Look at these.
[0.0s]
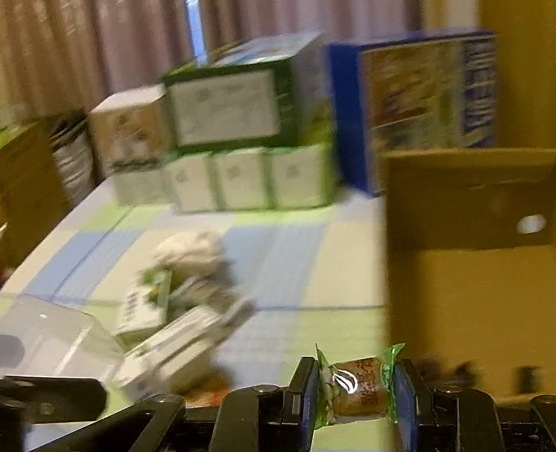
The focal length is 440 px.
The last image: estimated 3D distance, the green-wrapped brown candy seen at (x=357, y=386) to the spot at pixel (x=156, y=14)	171.1 centimeters
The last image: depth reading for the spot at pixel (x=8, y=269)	123.3 centimeters
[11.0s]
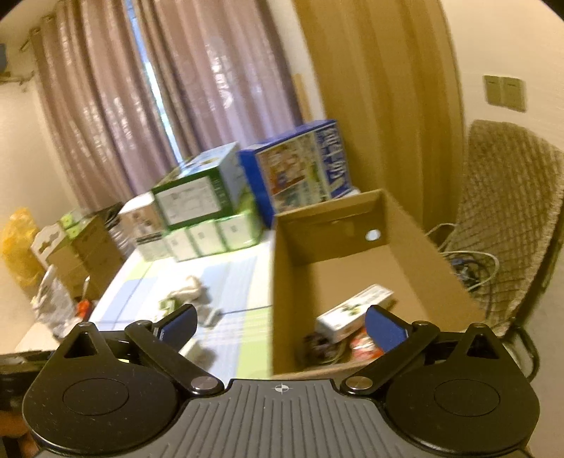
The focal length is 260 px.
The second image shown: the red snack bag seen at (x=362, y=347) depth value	32.8 centimeters
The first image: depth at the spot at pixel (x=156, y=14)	153.3 centimeters
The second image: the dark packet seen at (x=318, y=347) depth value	34.1 centimeters
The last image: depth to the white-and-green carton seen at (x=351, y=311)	35.7 centimeters
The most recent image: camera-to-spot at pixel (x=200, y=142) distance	150.3 centimeters
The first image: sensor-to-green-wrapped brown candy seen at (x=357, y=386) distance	13.0 centimeters
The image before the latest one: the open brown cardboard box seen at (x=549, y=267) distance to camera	44.7 centimeters
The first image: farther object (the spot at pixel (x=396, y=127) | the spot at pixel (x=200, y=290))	the spot at pixel (x=396, y=127)
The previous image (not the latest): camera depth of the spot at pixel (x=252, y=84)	59.0 centimeters
